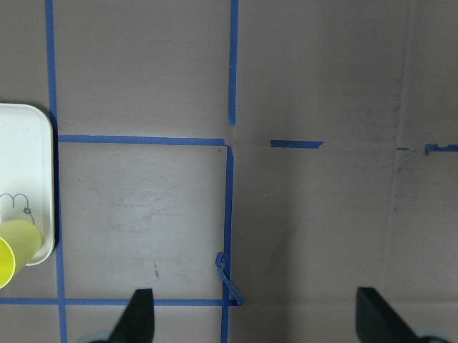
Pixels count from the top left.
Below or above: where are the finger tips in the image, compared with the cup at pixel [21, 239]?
Below.
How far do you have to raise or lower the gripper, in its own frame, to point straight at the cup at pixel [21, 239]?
5.4 cm down.
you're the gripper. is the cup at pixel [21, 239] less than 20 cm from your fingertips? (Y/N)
N.
